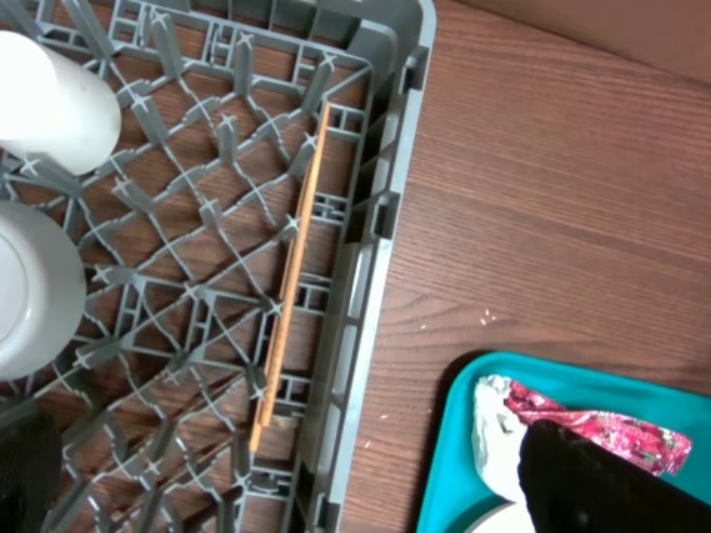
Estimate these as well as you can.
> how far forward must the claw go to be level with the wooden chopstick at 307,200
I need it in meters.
around 0.254 meters
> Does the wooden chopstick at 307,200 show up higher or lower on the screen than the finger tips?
higher
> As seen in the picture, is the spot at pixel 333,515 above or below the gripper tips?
below
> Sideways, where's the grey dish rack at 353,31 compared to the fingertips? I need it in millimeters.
45 millimeters to the right
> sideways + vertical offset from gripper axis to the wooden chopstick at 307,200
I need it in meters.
0.010 meters to the right and 0.035 meters down
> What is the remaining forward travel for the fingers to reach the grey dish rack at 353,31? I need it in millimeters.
around 329 millimeters
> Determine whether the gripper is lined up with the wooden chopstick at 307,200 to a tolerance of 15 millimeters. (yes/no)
no
